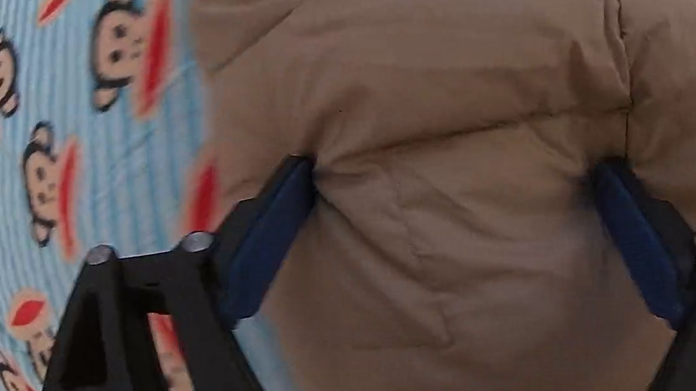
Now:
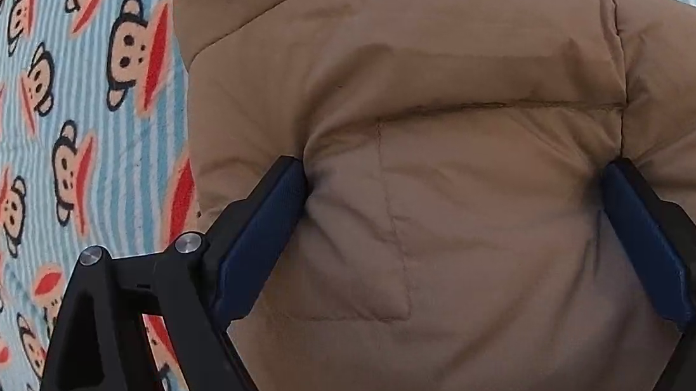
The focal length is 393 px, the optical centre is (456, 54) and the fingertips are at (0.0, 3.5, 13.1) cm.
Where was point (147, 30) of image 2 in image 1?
[143, 20]
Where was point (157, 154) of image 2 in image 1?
[165, 161]
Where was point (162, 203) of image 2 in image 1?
[176, 216]
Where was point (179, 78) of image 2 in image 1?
[188, 76]
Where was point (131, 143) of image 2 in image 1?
[129, 149]
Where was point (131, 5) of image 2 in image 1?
out of view
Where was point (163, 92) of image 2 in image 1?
[168, 92]
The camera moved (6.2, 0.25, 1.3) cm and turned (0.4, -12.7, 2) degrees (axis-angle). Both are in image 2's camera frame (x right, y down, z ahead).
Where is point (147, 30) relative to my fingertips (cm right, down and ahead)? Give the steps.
Match in image 1: (143, 20)
Lens distortion: too large to triangulate
Depth ≈ 19.6 cm
Right of the camera ≈ -20.0 cm
Down from the camera ≈ -1.6 cm
From the fingertips = (right, down, depth) - fingertips = (-20.0, -1.6, 19.6) - (0.0, 3.5, 13.1) = (-20.0, -5.1, 6.5) cm
Between the fingers? no
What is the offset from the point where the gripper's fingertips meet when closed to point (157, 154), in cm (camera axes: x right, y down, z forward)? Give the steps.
Match in image 1: (165, 161)
Lens distortion: too large to triangulate
Depth ≈ 17.0 cm
Right of the camera ≈ -17.0 cm
Down from the camera ≈ 5.7 cm
From the fingertips = (right, down, depth) - fingertips = (-17.0, 5.7, 17.0) - (0.0, 3.5, 13.1) = (-17.0, 2.2, 3.9) cm
Between the fingers? no
